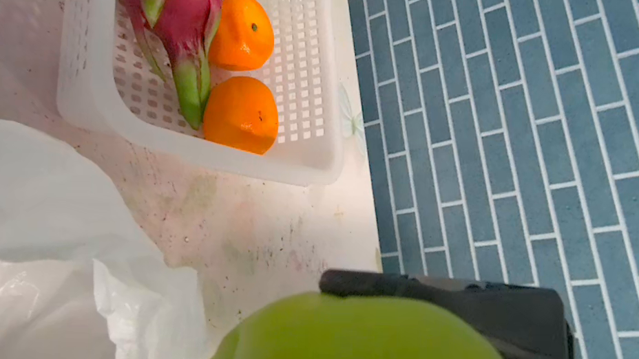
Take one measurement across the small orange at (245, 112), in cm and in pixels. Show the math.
Actual size ≈ 6.5 cm
Opposite edges: (207, 102), (277, 122)
Apparent size = sqrt((277 - 207)^2 + (122 - 102)^2) = 73 px
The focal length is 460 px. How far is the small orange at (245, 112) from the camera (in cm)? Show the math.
Distance from the camera = focal length * actual size / apparent size = 460 * 6.5 / 73 = 41.0 cm
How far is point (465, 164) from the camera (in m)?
0.75
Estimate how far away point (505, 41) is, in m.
0.74
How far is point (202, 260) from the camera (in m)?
0.42
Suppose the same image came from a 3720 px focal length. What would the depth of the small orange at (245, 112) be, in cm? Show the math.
Distance from the camera = focal length * actual size / apparent size = 3720 * 6.5 / 73 = 331.2 cm
